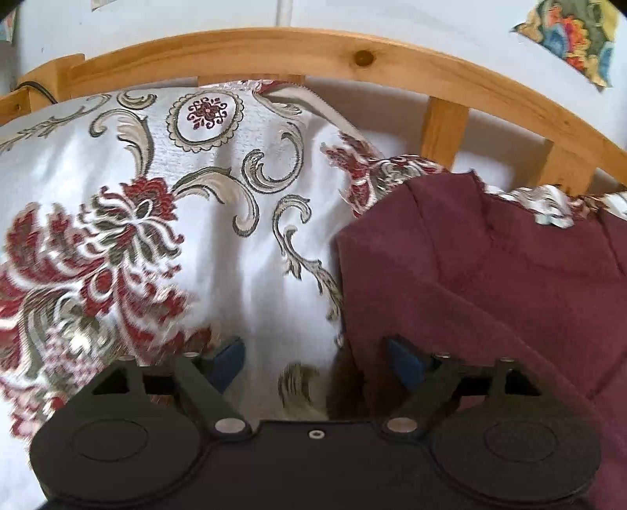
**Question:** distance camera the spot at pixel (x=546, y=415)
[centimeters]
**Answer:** 5.1 centimeters.

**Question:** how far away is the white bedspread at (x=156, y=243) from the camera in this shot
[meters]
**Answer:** 0.159 meters.

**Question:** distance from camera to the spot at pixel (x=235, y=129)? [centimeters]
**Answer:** 21.3 centimeters.

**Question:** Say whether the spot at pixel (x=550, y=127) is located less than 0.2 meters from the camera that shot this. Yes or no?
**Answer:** No.

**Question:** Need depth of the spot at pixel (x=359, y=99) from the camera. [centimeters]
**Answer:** 28.9 centimeters.

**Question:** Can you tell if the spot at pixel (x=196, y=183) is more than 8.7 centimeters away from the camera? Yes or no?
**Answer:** Yes.

